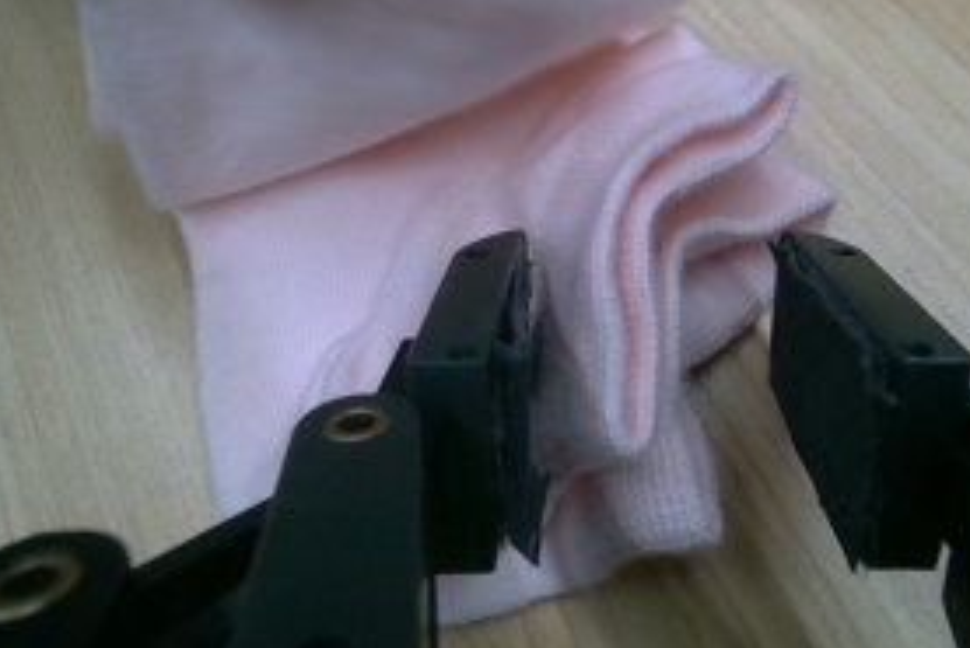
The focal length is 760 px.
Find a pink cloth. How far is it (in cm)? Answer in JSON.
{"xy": [390, 85], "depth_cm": 11.3}
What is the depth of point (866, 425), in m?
0.067
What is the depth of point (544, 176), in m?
0.100
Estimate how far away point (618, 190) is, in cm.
8.5
